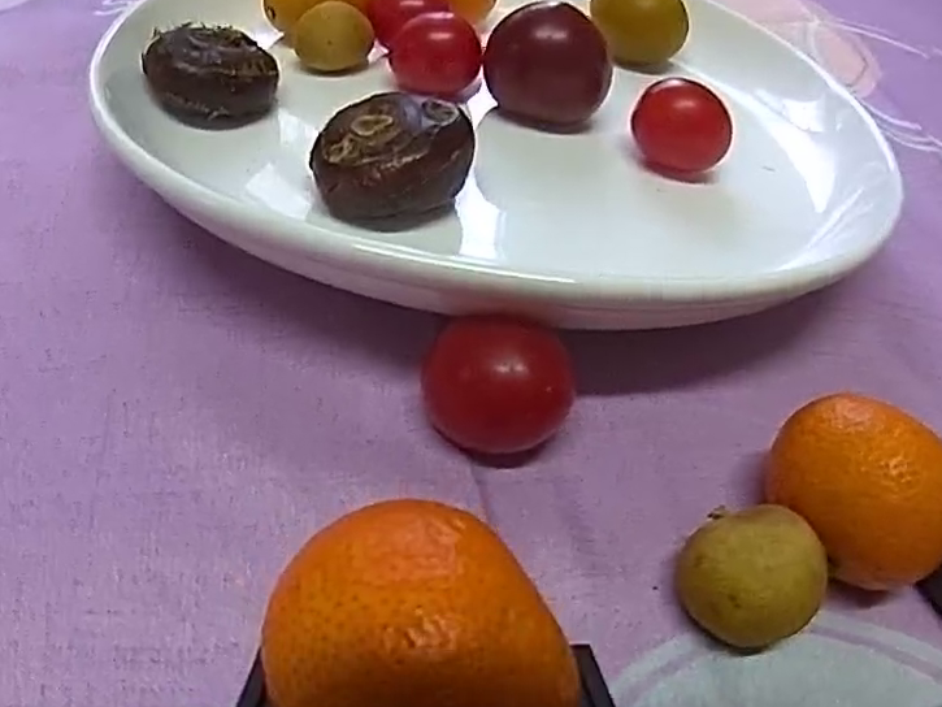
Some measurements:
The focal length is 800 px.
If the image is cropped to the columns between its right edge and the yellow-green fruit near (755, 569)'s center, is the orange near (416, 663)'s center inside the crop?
no
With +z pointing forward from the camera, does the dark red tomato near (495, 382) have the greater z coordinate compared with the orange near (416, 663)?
yes
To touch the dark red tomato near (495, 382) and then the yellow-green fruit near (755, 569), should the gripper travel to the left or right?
right
